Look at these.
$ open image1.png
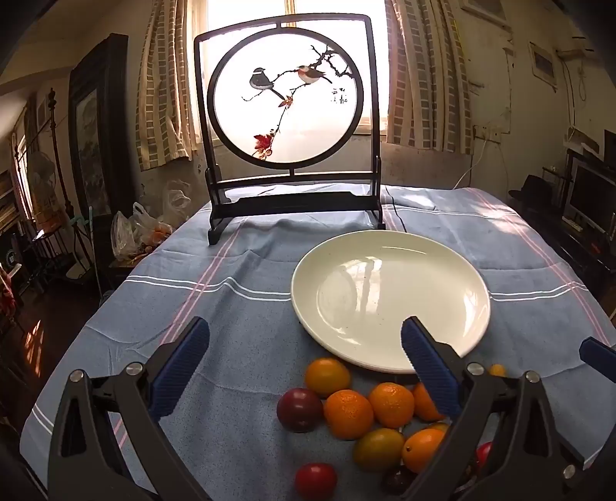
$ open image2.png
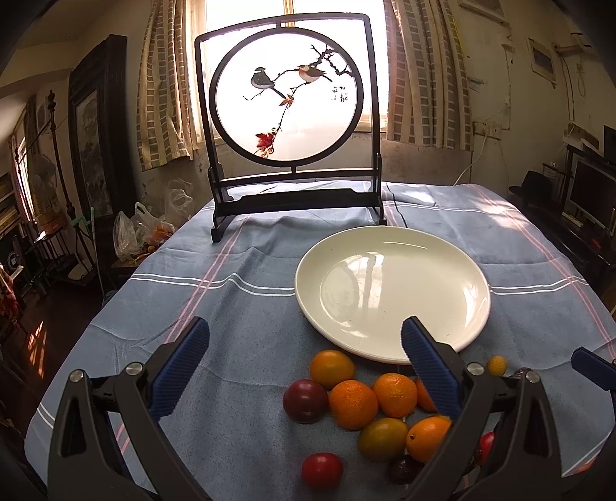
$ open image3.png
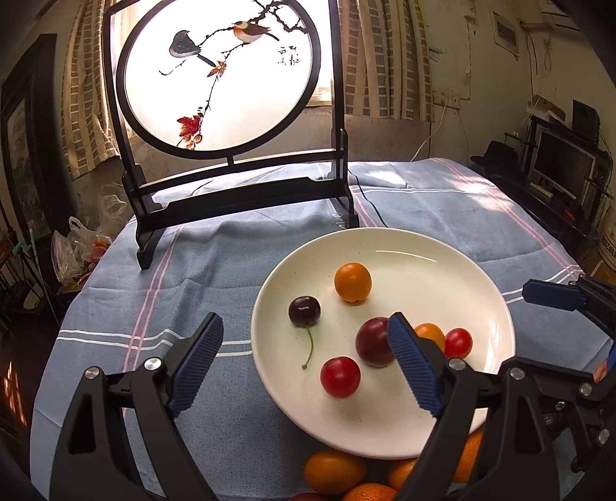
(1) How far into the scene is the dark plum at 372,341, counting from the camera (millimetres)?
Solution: 167
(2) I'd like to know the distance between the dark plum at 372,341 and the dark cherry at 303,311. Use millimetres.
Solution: 69
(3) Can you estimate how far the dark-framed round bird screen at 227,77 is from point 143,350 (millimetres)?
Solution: 359
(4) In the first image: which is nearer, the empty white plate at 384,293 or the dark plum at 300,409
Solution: dark plum
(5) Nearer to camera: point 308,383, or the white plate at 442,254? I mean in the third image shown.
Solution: point 308,383
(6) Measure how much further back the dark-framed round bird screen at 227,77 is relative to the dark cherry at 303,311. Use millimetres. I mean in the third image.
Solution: 38
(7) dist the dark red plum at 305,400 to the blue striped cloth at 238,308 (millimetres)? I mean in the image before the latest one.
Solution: 162
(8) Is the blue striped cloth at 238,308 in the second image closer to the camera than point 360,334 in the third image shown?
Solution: No.
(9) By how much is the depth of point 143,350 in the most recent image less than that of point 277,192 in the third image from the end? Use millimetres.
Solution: 465
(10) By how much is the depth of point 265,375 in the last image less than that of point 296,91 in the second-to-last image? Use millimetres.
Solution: 221
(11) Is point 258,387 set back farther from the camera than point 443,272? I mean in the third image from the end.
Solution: No.
